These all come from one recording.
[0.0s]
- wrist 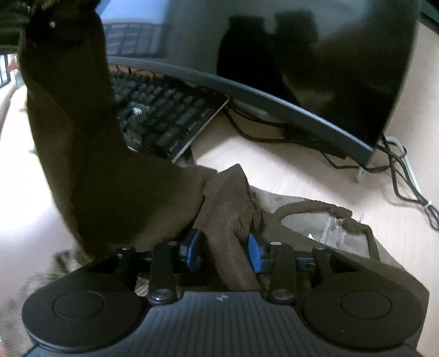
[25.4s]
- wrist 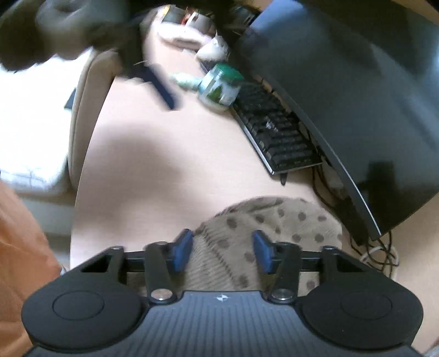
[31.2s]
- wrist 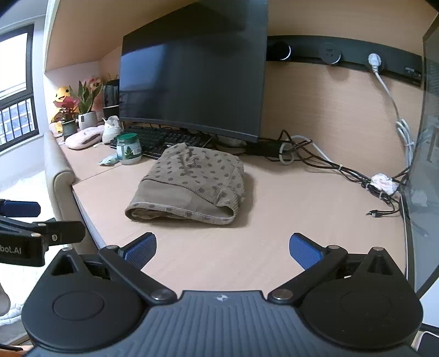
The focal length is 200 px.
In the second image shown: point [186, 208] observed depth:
8.7 in
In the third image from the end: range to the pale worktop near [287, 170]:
9.3 in
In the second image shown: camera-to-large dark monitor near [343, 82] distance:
9.2 in
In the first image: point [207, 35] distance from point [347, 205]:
9.2 in
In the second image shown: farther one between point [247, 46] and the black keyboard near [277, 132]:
point [247, 46]
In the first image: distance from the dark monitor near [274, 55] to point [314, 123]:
2.4 in
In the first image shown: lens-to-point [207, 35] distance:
6.0 in
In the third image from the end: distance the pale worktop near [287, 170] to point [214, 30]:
6.9 in
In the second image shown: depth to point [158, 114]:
11.9 in
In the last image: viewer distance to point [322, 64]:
16.7 in
